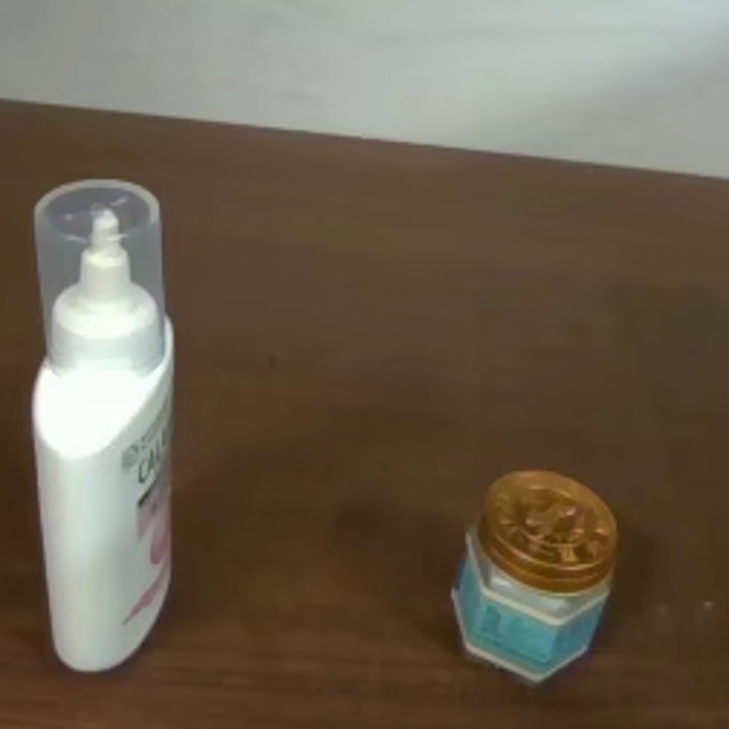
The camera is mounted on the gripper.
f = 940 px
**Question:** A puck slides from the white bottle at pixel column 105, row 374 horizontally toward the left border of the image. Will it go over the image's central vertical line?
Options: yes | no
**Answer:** no

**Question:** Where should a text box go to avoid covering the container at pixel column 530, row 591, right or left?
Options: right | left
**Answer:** left

